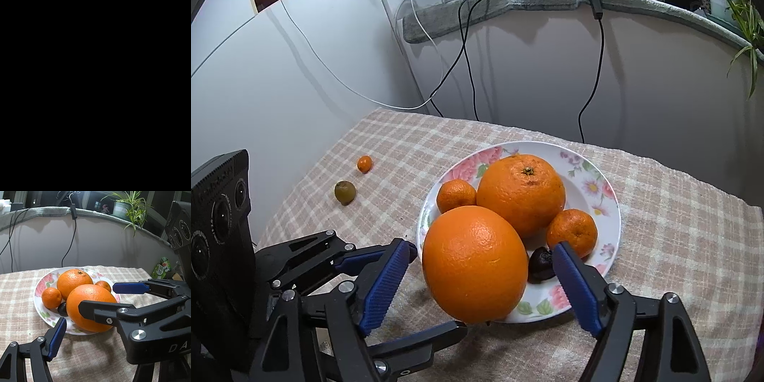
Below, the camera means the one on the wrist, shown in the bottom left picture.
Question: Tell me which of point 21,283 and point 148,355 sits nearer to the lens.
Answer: point 148,355

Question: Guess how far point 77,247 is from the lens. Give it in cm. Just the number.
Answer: 43.7

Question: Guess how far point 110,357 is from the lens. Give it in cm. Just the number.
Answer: 13.7

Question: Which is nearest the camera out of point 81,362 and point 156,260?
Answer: point 81,362

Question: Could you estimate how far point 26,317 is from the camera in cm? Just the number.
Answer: 15.6

